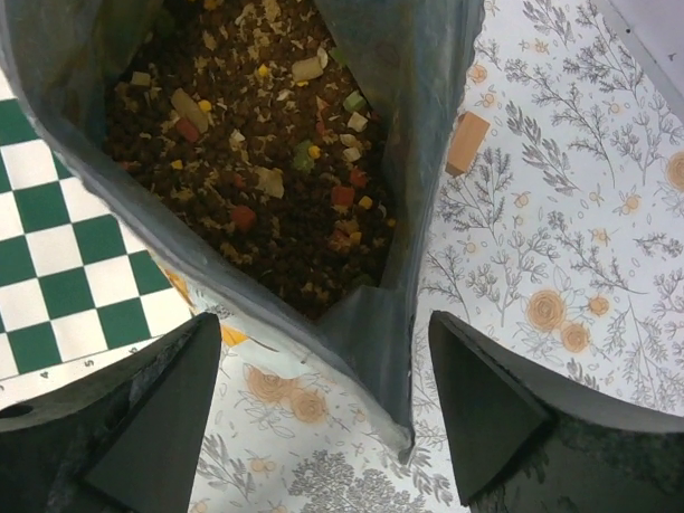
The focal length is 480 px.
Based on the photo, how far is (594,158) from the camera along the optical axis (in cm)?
47.7

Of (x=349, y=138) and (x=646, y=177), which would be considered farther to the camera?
(x=646, y=177)

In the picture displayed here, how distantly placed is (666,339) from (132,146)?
1.692 ft

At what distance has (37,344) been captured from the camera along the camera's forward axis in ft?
1.284

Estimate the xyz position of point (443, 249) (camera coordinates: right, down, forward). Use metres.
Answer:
(0.093, -0.006, 0.451)

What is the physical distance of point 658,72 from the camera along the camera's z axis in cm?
49.0

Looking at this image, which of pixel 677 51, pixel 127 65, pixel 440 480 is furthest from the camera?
pixel 677 51

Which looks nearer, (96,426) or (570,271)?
(96,426)

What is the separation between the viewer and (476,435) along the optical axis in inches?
4.11

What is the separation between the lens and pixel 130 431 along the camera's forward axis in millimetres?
82

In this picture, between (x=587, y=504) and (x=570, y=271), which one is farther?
(x=570, y=271)

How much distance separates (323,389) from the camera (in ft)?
1.418

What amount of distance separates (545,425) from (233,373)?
0.377 meters

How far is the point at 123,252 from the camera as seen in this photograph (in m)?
0.403

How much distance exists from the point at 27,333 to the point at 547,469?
434 millimetres

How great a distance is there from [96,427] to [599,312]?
1.638 ft

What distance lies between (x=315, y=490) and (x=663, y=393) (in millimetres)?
357

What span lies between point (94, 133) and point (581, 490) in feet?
0.951

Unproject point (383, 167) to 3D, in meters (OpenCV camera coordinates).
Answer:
(0.029, -0.062, 0.335)

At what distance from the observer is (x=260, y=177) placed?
0.308 metres

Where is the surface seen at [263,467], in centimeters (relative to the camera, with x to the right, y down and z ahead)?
(-7.0, 18.7, 42.3)

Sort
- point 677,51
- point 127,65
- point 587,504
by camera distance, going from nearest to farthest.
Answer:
point 587,504 < point 127,65 < point 677,51

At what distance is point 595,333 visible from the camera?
47.6cm
